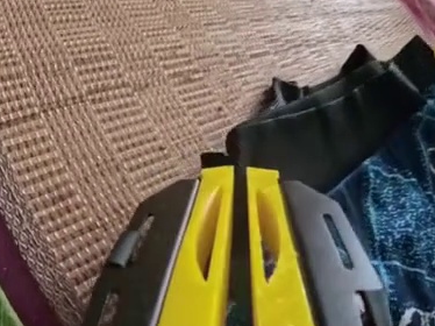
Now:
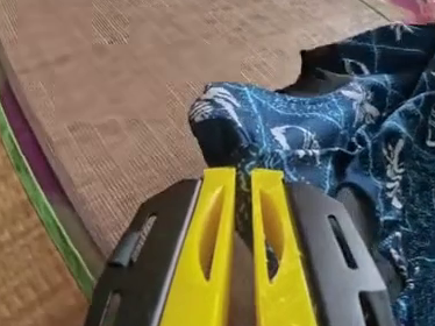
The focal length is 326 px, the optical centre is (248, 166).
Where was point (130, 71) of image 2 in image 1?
out of view
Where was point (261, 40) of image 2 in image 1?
out of view
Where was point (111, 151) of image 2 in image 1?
out of view
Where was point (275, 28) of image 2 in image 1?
out of view
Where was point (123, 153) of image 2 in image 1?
out of view
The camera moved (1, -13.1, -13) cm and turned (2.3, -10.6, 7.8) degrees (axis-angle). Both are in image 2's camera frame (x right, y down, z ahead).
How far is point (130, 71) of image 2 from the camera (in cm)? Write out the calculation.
In image 1: out of view, so can't triangulate
Depth by eye ≈ 47.3 cm
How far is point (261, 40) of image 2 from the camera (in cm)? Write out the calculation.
In image 1: out of view, so can't triangulate
Depth by eye ≈ 62.9 cm
